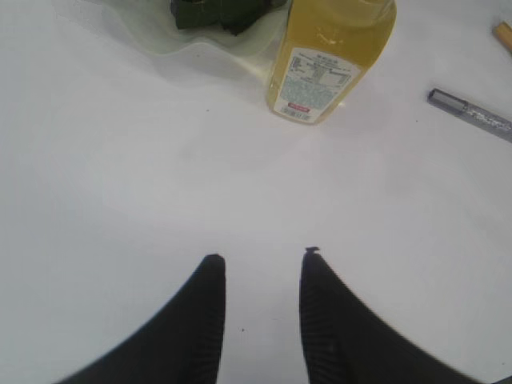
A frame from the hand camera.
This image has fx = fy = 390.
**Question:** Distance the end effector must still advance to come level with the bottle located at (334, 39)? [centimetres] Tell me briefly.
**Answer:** About 13.1 cm along the axis.

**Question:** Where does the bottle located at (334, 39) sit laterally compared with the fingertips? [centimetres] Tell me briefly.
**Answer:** Roughly 4.0 cm right.

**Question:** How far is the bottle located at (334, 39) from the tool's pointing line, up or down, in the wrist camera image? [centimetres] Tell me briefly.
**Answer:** Offset is 6.6 cm up.

